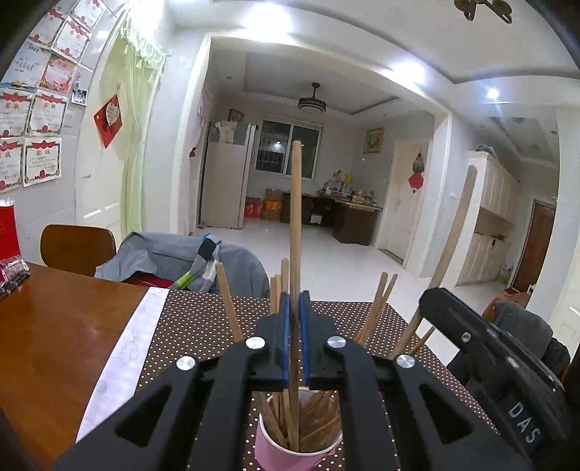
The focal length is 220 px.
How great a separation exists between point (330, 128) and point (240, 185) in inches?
99.26

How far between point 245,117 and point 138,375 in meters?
4.724

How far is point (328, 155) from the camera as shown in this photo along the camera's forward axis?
4.590m

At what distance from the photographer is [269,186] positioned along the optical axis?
464.4 cm

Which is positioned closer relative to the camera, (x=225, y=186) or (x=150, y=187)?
(x=150, y=187)

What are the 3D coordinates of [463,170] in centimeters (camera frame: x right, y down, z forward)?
(249.2, -104.4, 240.5)

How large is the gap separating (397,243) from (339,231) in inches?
40.75

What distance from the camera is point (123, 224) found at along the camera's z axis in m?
1.625

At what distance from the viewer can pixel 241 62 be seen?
2.317 meters

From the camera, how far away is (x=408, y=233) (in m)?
3.266

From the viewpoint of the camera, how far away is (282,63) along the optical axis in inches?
94.77

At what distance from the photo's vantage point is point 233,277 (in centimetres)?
59.3

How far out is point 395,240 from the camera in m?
3.552

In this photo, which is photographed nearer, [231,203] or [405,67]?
[405,67]

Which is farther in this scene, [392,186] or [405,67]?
[392,186]

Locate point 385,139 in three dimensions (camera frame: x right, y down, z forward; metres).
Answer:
(1.756, -1.936, 3.616)

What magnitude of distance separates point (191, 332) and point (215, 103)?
3798 mm

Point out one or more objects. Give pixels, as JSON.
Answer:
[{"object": "chopstick", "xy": [295, 217]}, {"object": "pink cup", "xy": [290, 455]}]
